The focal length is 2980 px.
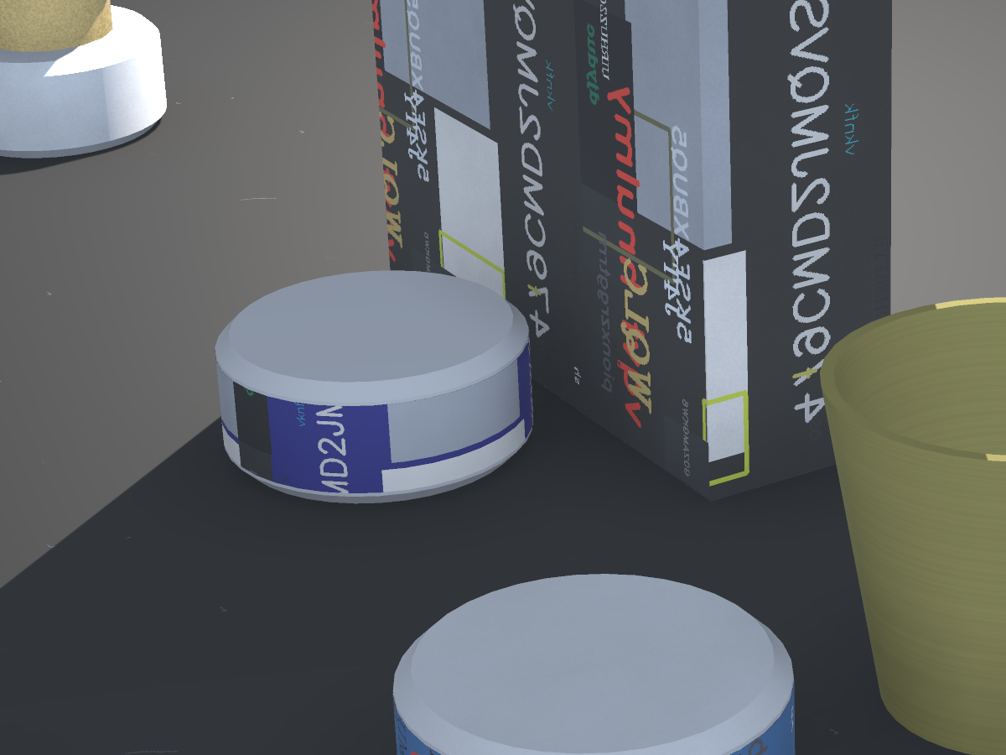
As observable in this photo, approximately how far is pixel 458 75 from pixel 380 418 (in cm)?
12.5

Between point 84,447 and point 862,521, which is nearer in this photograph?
point 862,521

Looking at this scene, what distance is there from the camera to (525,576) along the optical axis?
29.21 inches

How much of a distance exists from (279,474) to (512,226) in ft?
0.350

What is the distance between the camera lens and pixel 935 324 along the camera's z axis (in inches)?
26.94

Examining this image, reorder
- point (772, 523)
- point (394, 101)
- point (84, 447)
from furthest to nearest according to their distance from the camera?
point (394, 101)
point (84, 447)
point (772, 523)

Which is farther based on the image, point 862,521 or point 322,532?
point 322,532

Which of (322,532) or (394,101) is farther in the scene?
(394,101)

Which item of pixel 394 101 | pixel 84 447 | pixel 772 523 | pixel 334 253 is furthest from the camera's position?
pixel 334 253

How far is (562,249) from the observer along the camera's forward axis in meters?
0.815

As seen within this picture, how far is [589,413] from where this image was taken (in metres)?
0.824

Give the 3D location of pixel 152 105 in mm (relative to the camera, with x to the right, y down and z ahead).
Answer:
(-125, -97, 1062)

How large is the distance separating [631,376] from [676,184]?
67 mm

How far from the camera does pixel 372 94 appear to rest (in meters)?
1.095

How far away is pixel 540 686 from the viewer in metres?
0.622

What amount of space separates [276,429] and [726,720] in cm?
21.0

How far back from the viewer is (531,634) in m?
0.642

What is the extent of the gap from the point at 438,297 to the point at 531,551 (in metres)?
0.096

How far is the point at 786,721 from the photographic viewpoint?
0.621 m

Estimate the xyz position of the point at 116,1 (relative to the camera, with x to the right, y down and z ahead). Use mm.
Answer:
(-158, -154, 1221)

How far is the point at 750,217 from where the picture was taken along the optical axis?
2.458 ft

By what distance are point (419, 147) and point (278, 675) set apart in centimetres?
22.9

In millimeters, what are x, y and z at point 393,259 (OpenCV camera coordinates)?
(-34, -36, 919)
